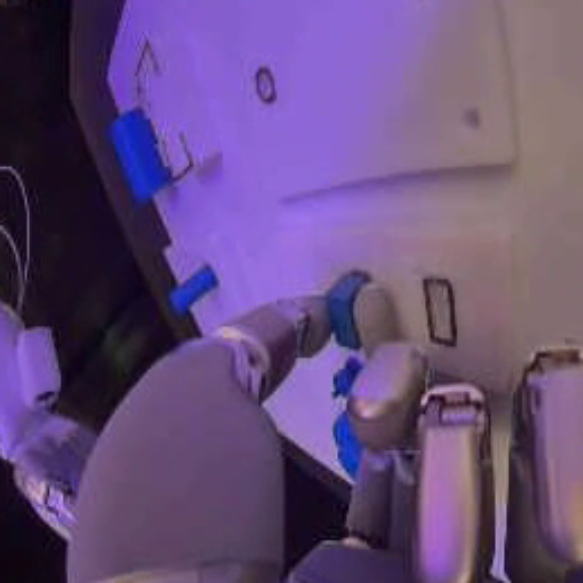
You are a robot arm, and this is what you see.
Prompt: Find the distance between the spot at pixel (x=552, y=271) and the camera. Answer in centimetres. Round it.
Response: Looks like 7 centimetres.

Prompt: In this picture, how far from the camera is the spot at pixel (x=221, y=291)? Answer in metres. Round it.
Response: 0.25 metres, roughly.

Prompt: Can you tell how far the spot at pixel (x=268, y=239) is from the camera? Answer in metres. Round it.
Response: Somewhere near 0.17 metres.

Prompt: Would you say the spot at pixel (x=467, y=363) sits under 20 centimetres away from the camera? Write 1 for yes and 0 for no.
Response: 1

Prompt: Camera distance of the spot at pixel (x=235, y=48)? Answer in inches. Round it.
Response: Somewhere near 5 inches.

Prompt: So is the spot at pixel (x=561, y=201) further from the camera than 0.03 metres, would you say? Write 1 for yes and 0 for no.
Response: 1

